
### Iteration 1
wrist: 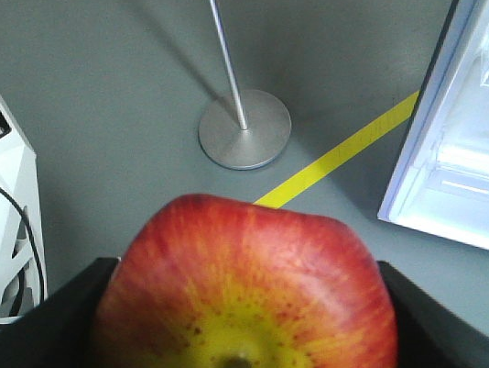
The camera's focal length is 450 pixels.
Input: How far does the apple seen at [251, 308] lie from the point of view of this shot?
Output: 8.9 cm.
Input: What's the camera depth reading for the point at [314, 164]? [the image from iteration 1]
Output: 126.3 cm.

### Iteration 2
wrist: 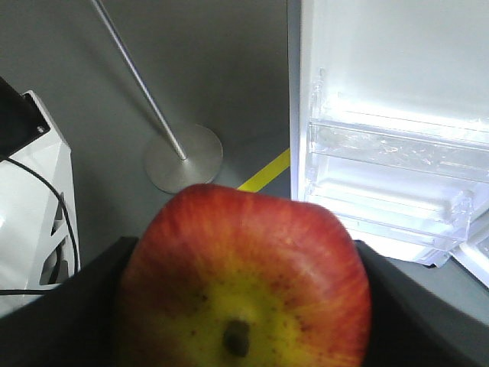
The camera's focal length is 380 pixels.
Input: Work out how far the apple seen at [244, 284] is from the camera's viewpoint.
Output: 8.7 cm.
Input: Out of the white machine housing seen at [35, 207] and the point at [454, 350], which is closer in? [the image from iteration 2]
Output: The point at [454, 350].
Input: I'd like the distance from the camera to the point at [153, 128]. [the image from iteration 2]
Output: 141.2 cm.
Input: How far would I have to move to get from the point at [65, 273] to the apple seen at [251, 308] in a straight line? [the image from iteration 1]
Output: 121.1 cm.
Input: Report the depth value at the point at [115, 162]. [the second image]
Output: 135.8 cm.
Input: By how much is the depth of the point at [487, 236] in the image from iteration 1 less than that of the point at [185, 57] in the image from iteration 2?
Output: 57.2 cm.
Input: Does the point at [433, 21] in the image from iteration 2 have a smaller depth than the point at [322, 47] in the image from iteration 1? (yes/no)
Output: Yes.
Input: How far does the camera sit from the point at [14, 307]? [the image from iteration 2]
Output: 46.0 cm.
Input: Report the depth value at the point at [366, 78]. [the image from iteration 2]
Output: 46.3 cm.
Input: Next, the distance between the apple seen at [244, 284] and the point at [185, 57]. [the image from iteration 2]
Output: 158.6 cm.
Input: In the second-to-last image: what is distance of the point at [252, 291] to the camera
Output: 8.9 cm.
